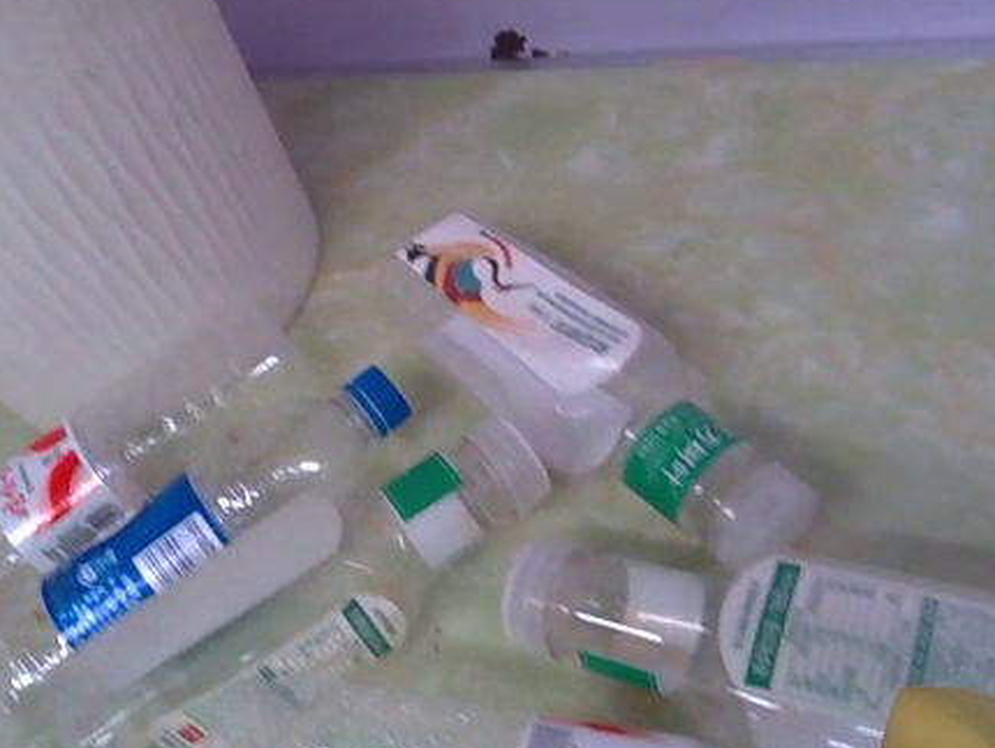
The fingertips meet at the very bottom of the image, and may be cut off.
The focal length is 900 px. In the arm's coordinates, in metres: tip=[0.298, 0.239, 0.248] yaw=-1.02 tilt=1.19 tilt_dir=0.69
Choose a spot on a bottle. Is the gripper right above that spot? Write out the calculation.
Bottle: pixel (598, 390)
Spot straight below the gripper: below the image
Offset right in the image: about 0.009 m
Offset up in the image: about 0.193 m
Image right, in the arm's axes = (cos(yaw), sin(yaw)) = (cos(-1.02), sin(-1.02)) = (0.523, -0.852)
Image up, in the arm's axes = (-sin(yaw), cos(yaw)) = (0.852, 0.523)
Move = offset right * image right + offset up * image up = 0.009 * (0.523, -0.852) + 0.193 * (0.852, 0.523) = (0.169, 0.093) m
Goal = tip + move = (0.298, 0.239) + (0.169, 0.093) = (0.467, 0.332) m
Distance to move = sqrt(0.169^2 + 0.093^2) = 0.193 m
Lined up (within 0.02 m)? 0.193 >= 0.02, so no
